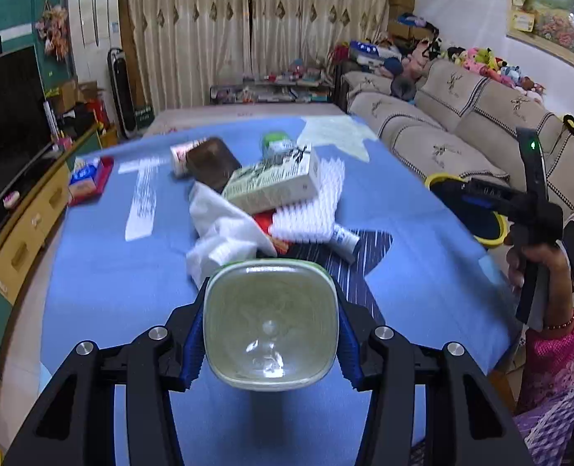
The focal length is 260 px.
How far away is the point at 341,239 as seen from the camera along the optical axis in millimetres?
262

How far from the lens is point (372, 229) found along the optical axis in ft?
1.07

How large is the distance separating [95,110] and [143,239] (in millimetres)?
2271

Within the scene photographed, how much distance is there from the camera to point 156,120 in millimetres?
2036

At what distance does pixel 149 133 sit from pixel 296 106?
1417mm

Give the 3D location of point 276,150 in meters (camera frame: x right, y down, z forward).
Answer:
(-0.015, -0.123, 0.365)

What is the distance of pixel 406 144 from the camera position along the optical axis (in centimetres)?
137.9

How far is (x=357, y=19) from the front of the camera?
207.0cm

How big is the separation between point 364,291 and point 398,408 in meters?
0.22

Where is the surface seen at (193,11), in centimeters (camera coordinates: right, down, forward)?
(-91.4, -230.3, 175.8)

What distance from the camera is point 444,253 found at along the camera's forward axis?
0.30 meters

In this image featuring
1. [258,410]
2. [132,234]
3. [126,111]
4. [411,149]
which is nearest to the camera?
[258,410]

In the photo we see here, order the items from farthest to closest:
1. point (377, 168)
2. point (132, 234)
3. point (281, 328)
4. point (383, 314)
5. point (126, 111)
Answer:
1. point (126, 111)
2. point (377, 168)
3. point (132, 234)
4. point (383, 314)
5. point (281, 328)

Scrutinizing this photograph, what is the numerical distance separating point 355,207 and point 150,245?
27.8 cm

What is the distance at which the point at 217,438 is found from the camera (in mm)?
146

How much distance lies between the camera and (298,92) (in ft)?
7.77

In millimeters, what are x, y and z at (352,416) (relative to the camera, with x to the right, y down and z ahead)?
(58, 153, 168)

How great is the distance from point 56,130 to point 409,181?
85.42 inches

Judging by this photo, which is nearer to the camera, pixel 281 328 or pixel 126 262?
pixel 281 328

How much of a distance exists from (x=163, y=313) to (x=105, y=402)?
18.7 centimetres

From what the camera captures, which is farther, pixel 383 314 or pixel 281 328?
pixel 383 314

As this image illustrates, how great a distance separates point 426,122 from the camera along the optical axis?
5.057 ft

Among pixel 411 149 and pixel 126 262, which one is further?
pixel 411 149
